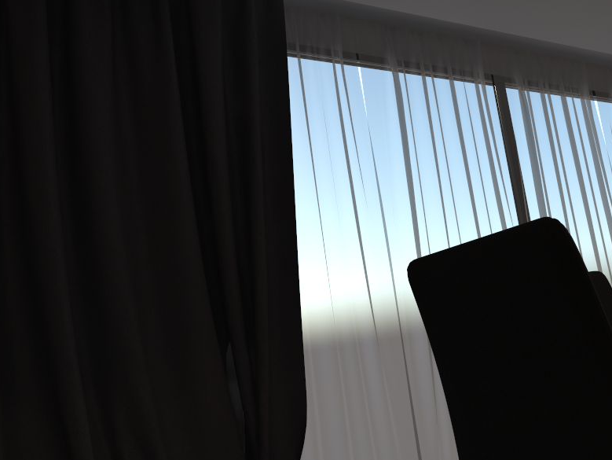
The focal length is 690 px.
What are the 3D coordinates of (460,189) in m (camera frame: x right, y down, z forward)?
(0.94, -0.25, 4.11)

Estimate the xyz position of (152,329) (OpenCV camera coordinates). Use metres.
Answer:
(-0.61, 0.40, 2.92)

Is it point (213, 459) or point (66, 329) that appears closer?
point (66, 329)

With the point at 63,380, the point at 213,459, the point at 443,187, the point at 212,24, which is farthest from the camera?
the point at 443,187

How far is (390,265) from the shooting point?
3718mm

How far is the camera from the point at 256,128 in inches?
128

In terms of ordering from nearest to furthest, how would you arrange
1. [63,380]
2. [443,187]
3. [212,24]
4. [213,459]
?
1. [63,380]
2. [213,459]
3. [212,24]
4. [443,187]

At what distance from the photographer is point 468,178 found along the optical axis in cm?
409

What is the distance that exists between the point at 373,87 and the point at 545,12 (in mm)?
1054

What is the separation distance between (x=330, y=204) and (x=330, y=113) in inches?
20.4

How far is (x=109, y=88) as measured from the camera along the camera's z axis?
9.74ft

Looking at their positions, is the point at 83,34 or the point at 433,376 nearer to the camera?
the point at 83,34

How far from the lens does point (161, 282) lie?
117 inches

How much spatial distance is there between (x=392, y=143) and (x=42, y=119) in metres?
1.91

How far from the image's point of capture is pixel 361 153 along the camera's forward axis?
3.81m

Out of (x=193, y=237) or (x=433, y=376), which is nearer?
(x=193, y=237)

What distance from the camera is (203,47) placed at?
3.19m

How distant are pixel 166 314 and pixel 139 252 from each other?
0.28 metres

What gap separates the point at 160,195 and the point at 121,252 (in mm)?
304

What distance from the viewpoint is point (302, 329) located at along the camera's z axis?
3.37m

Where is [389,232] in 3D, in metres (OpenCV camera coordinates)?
(0.45, 0.01, 3.76)

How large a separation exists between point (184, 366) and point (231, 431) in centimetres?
35

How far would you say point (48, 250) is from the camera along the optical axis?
2.63 m
